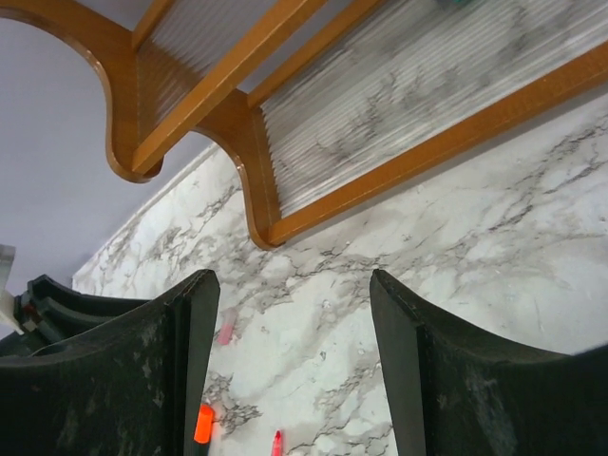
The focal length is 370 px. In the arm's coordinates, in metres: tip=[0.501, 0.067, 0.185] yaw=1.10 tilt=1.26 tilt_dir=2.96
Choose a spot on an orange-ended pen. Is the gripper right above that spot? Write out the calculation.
Orange-ended pen: pixel (203, 441)
Spot straight below the gripper: (453, 302)
Gap right in the image ≈ -0.291 m
Gap up in the image ≈ -0.134 m
Image right, in the arm's axes = (cos(yaw), sin(yaw)) = (cos(1.10), sin(1.10)) = (0.454, 0.891)
Image up, in the arm's axes = (-sin(yaw), cos(yaw)) = (-0.891, 0.454)
Move = gap right * image right + gap up * image up = -0.291 * (0.454, 0.891) + (-0.134) * (-0.891, 0.454) = (-0.013, -0.320) m
Goal = tip + move = (0.501, 0.067) + (-0.013, -0.320) = (0.488, -0.253) m
Distance to move = sqrt((-0.013)^2 + (-0.320)^2) = 0.320 m
Lined up (within 0.02 m)? 0.320 >= 0.02, so no
